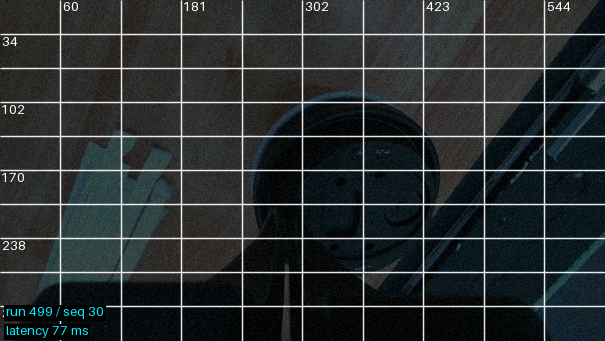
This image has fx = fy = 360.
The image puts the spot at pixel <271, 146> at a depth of 5.8 inches.
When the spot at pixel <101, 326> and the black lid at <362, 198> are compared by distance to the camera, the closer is the spot at pixel <101, 326>.
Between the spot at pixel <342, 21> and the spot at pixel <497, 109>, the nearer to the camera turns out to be the spot at pixel <342, 21>.
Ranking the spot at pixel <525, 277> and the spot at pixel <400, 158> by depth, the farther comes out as the spot at pixel <525, 277>.
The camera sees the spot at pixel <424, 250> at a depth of 12.7 inches.
